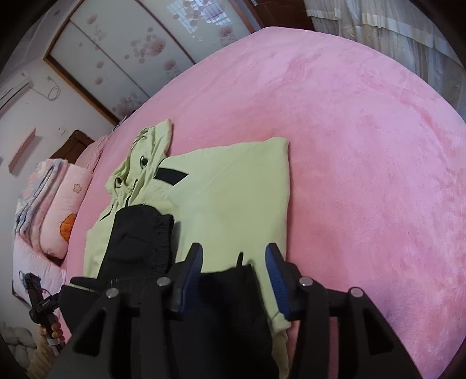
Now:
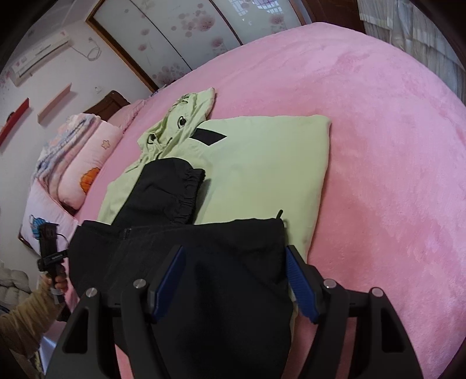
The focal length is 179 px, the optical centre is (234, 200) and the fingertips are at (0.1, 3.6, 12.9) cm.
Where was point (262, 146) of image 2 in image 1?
[223, 183]
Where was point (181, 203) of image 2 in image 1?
[158, 252]
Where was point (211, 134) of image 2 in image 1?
[173, 173]
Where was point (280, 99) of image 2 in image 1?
[235, 123]
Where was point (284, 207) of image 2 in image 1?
[252, 248]
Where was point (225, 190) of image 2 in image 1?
[195, 235]
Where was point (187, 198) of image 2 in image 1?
[161, 246]
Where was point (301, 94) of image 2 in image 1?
[256, 115]
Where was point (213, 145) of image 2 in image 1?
[176, 184]
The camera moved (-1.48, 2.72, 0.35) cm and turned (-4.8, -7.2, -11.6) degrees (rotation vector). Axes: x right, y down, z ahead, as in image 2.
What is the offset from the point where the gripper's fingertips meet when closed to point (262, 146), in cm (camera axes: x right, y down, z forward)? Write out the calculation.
Same point in image 1: (223, 183)
Lens distortion: too large to triangulate
Depth ≈ 20.4 cm
Right of the camera ≈ 3.4 cm
Down from the camera ≈ -6.4 cm
From the fingertips = (right, down, depth) - fingertips = (3.4, -6.4, 20.4) - (0.1, 3.6, 12.9) = (3.3, -10.0, 7.5) cm
Is that point where the fingertips would close? no
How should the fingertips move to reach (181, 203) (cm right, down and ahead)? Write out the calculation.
Same point in image 1: (158, 252)
Lens distortion: too large to triangulate
Depth ≈ 22.7 cm
Right of the camera = (x - centre x) × depth / focal length = (181 - 234) × 22.7 / 179 = -6.7 cm
Down from the camera = (y - centre y) × depth / focal length = (203 - 200) × 22.7 / 179 = 0.4 cm
From the fingertips = (right, down, depth) - fingertips = (-6.7, 0.4, 22.7) - (0.1, 3.6, 12.9) = (-6.8, -3.2, 9.8) cm
Is that point where the fingertips would close? no
